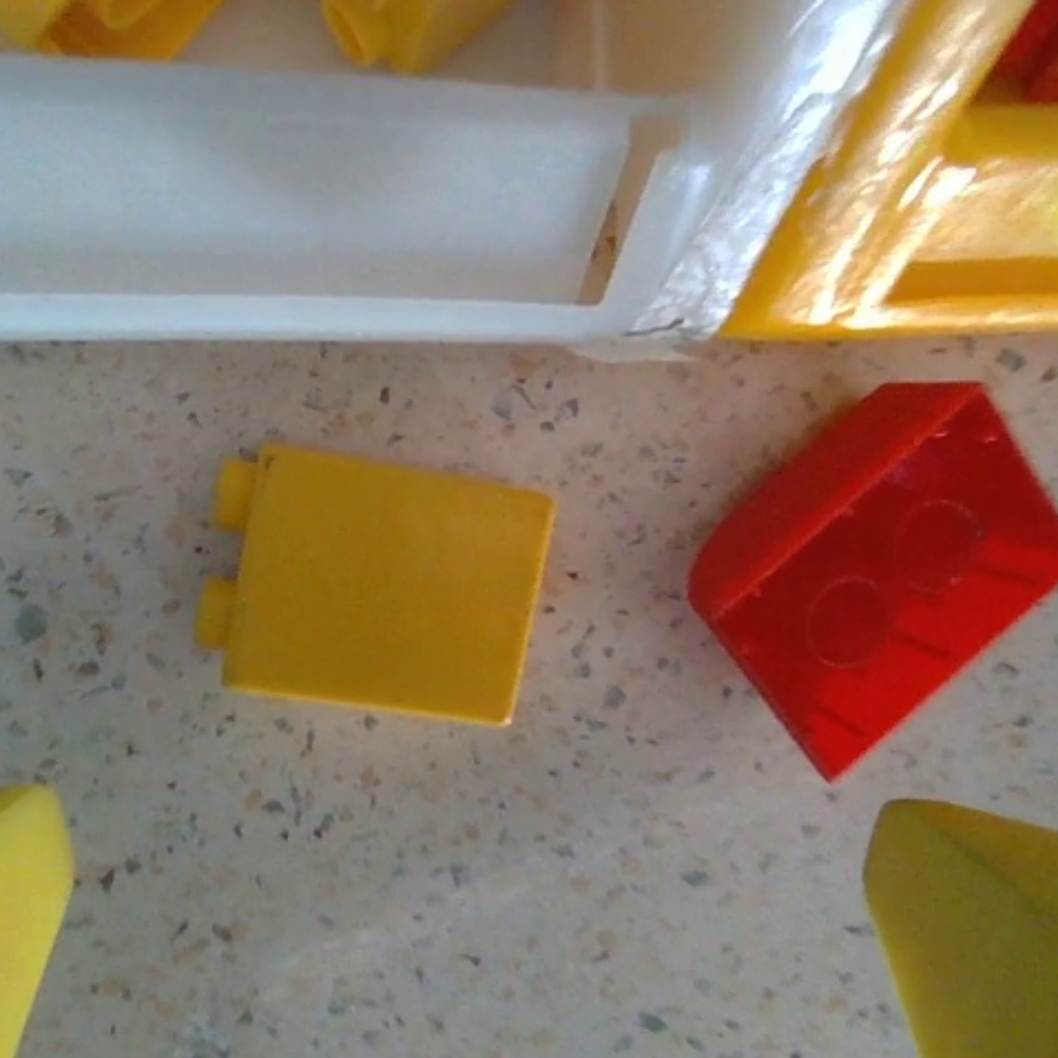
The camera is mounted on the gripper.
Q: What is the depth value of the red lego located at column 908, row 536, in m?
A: 0.113 meters, roughly.
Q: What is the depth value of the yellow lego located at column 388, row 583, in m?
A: 0.109 meters, roughly.
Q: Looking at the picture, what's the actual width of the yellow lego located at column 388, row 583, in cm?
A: Maybe 3.7 centimeters.
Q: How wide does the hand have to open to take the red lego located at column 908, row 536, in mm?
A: About 47 millimeters across.
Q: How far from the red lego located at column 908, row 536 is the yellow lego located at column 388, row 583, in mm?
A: That's roughly 69 millimeters.
